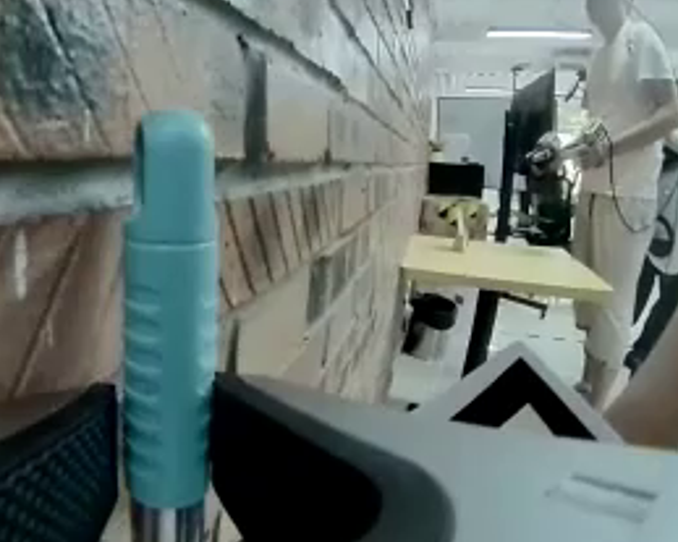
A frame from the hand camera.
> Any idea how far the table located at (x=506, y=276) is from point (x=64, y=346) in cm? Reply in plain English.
125.1 centimetres
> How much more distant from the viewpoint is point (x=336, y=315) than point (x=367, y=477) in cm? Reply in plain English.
It's 33.6 centimetres farther away.
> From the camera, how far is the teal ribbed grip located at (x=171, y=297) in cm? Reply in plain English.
8.5 centimetres, roughly.
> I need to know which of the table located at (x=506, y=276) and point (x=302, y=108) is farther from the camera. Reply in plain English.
The table located at (x=506, y=276), it's more distant.
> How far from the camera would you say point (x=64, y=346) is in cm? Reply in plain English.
8.0 centimetres, roughly.
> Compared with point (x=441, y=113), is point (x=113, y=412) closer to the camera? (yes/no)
yes
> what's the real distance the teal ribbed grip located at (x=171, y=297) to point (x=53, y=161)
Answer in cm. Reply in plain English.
Close to 4.1 centimetres.
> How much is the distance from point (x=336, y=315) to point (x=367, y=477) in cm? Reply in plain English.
About 33.7 centimetres, straight-line.
